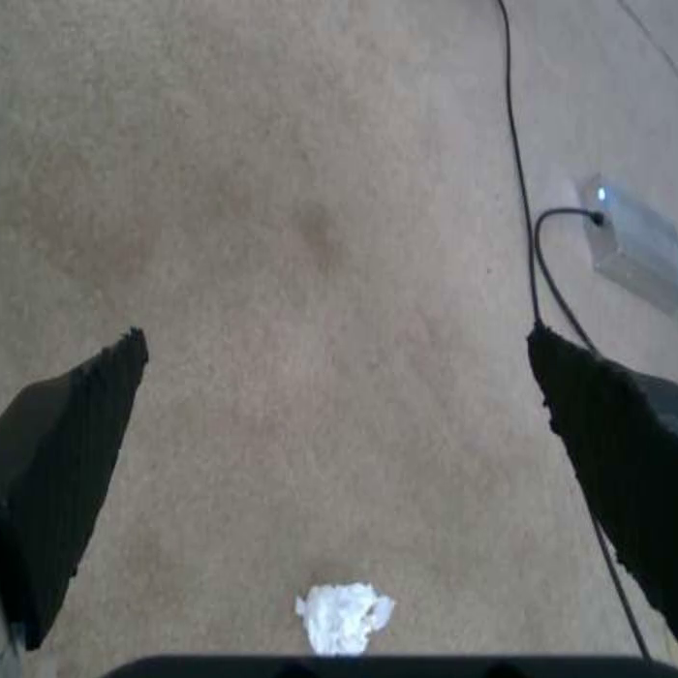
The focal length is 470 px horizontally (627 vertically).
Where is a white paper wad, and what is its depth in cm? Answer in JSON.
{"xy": [345, 617], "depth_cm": 37.0}
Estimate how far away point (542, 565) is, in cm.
54.2
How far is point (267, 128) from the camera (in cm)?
53.2
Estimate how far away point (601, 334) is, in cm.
76.0
